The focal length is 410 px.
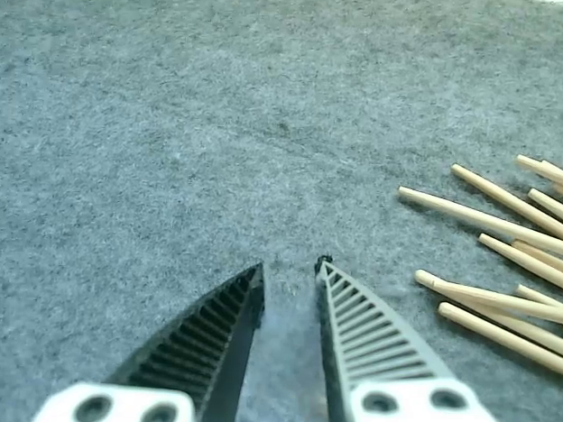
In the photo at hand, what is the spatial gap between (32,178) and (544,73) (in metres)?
0.295

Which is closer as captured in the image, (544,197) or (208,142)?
(544,197)

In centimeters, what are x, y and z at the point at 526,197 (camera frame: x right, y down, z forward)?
(11.5, -0.7, 19.1)

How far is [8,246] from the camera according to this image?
213 mm

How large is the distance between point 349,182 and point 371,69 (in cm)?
8.2

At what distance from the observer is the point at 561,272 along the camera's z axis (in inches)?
6.59

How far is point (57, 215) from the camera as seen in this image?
21.9 centimetres

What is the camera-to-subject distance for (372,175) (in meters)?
0.207

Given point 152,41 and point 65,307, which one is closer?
point 65,307

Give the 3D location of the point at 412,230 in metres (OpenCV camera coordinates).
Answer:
(0.061, 0.009, 0.190)

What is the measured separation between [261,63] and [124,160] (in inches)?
4.10

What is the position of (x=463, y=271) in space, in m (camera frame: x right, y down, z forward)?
(0.079, 0.026, 0.177)

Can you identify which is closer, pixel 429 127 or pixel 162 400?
pixel 162 400

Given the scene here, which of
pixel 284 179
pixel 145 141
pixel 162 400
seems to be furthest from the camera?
pixel 145 141

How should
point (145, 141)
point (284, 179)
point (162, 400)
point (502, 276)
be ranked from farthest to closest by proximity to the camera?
1. point (145, 141)
2. point (284, 179)
3. point (502, 276)
4. point (162, 400)

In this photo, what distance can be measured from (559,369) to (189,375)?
0.462 ft

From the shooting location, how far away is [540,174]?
187 mm

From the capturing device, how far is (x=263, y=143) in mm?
226

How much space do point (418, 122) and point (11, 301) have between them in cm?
22.5

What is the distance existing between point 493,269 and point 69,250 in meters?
0.202

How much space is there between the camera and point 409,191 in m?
0.196

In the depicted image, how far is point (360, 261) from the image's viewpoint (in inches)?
7.28

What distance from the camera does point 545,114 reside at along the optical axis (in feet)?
0.700
